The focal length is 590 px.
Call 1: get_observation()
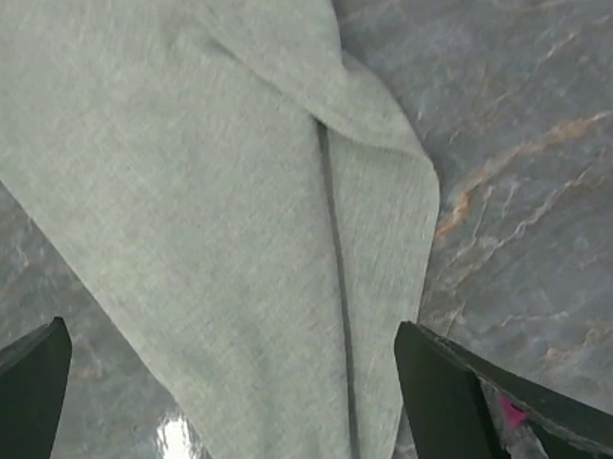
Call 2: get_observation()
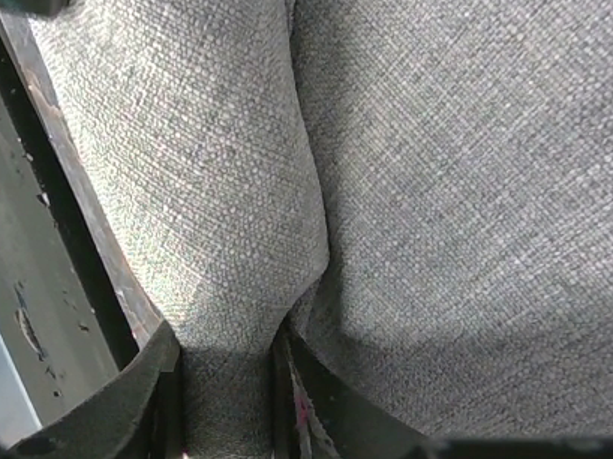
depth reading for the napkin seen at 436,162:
0.112 m
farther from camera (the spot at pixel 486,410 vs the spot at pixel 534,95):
The spot at pixel 486,410
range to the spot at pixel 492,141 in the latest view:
0.105 m
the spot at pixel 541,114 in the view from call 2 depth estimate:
0.098 m
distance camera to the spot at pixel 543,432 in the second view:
0.117 m
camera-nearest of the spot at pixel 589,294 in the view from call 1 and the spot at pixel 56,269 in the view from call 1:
The spot at pixel 589,294 in the view from call 1
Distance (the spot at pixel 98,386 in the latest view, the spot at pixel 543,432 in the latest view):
0.189 m
